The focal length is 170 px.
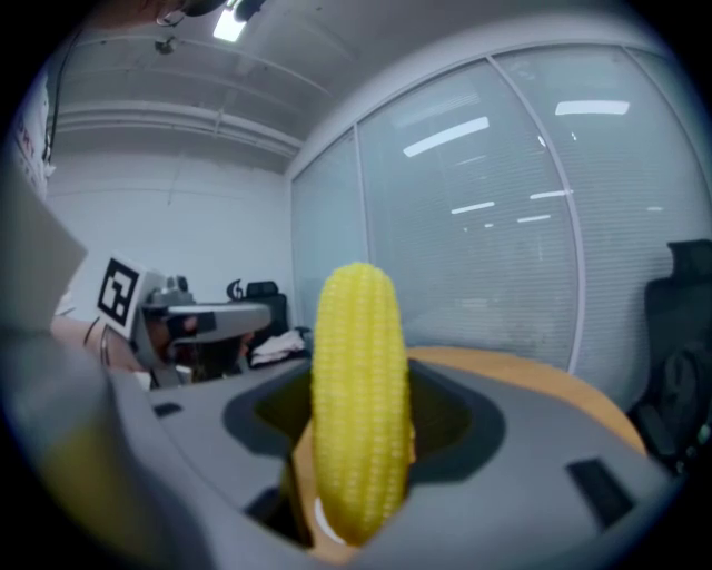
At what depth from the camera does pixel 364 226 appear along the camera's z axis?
3.549 feet

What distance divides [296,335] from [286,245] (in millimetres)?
1038

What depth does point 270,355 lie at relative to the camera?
4.327 ft

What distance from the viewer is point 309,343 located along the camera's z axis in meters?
1.644

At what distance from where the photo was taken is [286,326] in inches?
67.20

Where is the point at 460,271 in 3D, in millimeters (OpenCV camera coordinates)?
(474, -50, 717)

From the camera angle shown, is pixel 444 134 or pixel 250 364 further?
pixel 250 364

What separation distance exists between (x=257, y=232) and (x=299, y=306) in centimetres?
98.4

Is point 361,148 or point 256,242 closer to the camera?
point 361,148

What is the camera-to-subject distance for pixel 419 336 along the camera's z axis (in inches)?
34.46

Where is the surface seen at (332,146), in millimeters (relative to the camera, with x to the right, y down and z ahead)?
(-244, -1238, 1282)

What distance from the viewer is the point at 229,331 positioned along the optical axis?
12.5 centimetres

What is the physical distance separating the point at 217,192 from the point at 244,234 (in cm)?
59.8

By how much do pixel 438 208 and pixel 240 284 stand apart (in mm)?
1845

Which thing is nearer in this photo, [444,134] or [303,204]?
[444,134]

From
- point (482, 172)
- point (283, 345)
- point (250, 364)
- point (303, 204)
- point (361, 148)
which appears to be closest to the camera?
point (482, 172)

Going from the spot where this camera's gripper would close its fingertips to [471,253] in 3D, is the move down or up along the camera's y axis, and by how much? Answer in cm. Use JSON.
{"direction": "up", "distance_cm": 18.3}

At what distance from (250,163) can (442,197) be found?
2297 mm

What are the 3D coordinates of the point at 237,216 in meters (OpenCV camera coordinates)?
(-1.343, -0.724, 1.557)

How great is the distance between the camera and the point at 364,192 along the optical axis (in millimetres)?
1074

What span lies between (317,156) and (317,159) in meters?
0.033

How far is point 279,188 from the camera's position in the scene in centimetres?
191.9

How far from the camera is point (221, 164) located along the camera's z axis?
4.645 feet

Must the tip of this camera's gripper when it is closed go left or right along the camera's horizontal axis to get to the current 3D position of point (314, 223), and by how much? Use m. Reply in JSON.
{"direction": "left", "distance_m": 0.413}

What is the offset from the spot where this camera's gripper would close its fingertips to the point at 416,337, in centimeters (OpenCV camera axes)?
(33.2, 26.2, 78.2)

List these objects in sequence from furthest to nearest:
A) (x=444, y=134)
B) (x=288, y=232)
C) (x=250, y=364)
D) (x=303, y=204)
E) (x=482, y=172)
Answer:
1. (x=288, y=232)
2. (x=303, y=204)
3. (x=250, y=364)
4. (x=444, y=134)
5. (x=482, y=172)

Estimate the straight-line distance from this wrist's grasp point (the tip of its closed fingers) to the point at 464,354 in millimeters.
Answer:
762
